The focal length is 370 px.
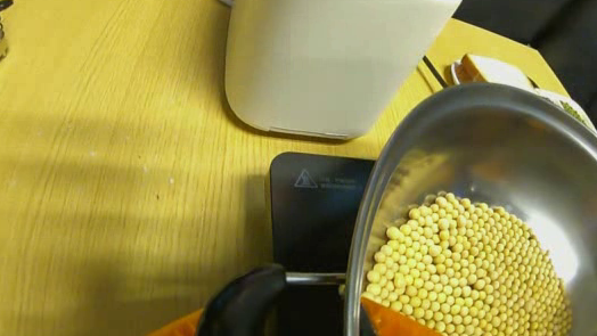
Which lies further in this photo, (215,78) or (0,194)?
(215,78)

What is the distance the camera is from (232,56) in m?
0.264

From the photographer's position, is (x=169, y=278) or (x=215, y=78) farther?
(x=215, y=78)

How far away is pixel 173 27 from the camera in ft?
1.115

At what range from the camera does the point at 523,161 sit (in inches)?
9.26

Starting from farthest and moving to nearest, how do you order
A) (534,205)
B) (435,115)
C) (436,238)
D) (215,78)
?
(215,78), (534,205), (436,238), (435,115)

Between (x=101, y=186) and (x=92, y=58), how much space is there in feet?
0.487

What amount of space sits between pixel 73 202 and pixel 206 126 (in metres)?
0.123

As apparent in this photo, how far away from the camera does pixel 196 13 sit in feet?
1.193

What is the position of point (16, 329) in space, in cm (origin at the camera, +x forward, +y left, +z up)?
(14.9, 16.7, -11.4)

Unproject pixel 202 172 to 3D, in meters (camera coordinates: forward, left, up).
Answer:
(0.259, 0.069, -0.004)

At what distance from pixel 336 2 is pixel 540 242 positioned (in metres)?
0.247

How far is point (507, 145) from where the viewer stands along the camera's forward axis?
229 millimetres

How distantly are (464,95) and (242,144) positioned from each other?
6.61 inches

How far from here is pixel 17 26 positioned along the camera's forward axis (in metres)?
0.272

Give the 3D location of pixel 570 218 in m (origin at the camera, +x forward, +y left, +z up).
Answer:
(0.234, -0.217, -0.050)

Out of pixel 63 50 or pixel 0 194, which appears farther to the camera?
pixel 63 50

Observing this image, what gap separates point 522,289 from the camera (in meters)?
0.206

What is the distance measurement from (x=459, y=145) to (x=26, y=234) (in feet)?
0.947

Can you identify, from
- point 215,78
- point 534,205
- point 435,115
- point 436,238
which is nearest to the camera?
point 435,115

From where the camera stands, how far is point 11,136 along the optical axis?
21.7 cm

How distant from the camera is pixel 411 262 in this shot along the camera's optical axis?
0.196 meters

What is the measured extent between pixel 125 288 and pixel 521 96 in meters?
0.286
